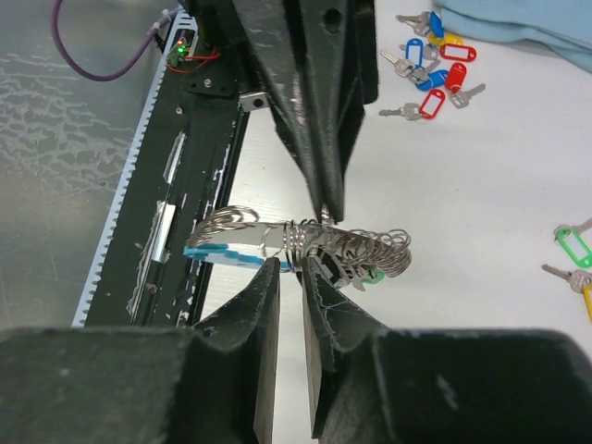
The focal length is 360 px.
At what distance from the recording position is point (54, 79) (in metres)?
0.497

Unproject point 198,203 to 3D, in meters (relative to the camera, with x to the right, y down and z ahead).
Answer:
(-0.117, -0.024, 0.435)

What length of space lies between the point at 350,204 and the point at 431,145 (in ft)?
0.423

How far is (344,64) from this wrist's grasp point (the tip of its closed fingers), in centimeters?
9.3

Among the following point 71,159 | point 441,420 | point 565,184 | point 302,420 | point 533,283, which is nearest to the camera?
point 441,420

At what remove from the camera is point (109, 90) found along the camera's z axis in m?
0.488

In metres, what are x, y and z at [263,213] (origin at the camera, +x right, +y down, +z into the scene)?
(-0.039, -0.012, 0.431)

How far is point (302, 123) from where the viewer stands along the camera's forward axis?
0.494ft

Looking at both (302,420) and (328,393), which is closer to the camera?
(328,393)

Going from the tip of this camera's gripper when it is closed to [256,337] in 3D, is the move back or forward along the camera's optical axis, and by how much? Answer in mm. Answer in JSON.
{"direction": "back", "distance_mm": 79}

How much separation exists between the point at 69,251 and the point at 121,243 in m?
0.063

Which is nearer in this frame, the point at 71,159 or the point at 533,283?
the point at 533,283

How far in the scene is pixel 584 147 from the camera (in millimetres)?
436

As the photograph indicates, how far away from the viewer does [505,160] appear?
1.432 feet

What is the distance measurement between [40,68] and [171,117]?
21.7 cm

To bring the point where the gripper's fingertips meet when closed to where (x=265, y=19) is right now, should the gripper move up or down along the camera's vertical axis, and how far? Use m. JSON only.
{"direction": "up", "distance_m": 0.099}

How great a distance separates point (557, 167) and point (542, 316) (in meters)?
0.181

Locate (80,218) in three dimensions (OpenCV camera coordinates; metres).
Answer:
(-0.261, -0.005, 0.434)

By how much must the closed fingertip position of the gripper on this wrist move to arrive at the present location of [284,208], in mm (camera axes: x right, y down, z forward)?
(-12, -34, 282)

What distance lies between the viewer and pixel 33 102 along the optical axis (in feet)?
1.598

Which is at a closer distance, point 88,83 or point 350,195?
point 350,195

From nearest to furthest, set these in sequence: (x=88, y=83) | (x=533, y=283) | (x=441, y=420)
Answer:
1. (x=441, y=420)
2. (x=533, y=283)
3. (x=88, y=83)

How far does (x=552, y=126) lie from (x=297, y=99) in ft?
1.452

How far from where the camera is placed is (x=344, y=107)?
0.544 ft

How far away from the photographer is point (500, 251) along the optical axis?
0.405 meters

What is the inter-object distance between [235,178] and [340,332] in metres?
0.387

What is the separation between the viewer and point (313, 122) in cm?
15.1
